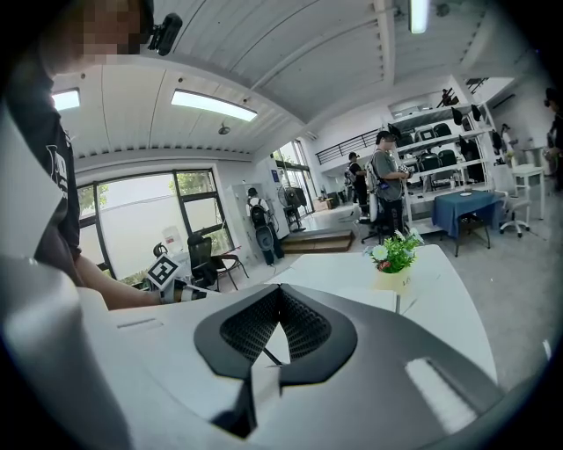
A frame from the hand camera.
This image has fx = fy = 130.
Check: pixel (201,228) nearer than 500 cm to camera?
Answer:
yes
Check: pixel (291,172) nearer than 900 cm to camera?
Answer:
yes
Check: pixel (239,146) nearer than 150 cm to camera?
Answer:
no
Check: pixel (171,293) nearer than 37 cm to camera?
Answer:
yes
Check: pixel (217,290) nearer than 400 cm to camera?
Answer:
yes
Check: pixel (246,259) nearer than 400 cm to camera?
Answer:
yes
